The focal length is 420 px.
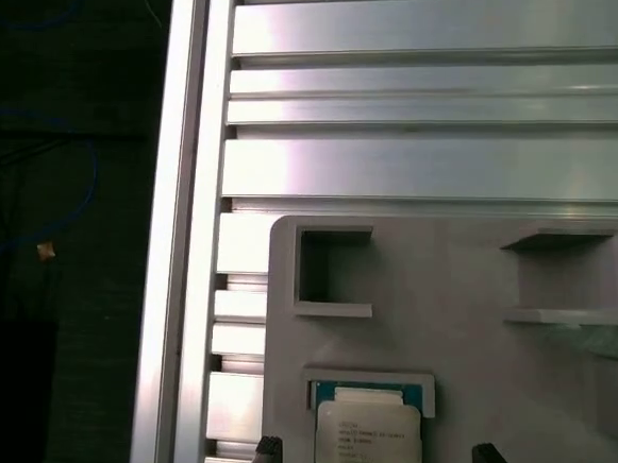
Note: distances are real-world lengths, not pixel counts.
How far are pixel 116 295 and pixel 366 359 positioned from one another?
1013 millimetres

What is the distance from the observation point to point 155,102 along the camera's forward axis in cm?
113.6

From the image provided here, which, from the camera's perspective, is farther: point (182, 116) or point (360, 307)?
point (182, 116)

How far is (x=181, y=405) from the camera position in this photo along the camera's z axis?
0.663ft

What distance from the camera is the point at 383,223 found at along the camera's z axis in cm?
20.3

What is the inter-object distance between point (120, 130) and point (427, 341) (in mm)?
1143

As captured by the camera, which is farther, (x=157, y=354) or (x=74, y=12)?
(x=74, y=12)

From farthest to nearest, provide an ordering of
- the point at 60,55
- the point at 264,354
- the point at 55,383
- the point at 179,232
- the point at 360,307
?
the point at 60,55 > the point at 55,383 > the point at 179,232 > the point at 264,354 > the point at 360,307

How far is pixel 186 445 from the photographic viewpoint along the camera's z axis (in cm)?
19.9

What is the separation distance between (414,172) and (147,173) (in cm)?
102.0

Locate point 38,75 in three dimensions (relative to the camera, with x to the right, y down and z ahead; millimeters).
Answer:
(-770, -444, 1178)

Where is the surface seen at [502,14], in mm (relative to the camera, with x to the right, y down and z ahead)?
(101, -114, 223)

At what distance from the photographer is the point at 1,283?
107.8 cm

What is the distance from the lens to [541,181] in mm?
207

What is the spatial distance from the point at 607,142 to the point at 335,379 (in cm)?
17.4

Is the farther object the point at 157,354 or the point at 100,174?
the point at 100,174

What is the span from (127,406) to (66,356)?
206 millimetres

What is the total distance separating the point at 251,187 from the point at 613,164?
0.583 ft

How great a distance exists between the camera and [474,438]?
18.3 centimetres

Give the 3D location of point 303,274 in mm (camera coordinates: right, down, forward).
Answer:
(-2, 17, 170)

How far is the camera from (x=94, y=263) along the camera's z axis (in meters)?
1.07

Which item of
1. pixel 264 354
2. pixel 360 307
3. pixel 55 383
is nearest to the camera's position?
pixel 360 307

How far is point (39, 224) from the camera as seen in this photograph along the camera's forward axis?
1101mm
